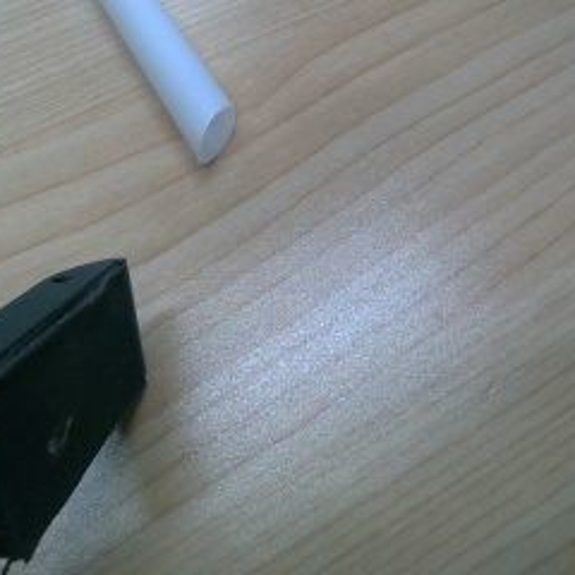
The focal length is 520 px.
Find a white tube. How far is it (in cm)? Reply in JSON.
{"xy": [195, 99], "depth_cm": 10.9}
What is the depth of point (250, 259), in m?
0.106
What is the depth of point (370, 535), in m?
0.087
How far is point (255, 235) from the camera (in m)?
0.108
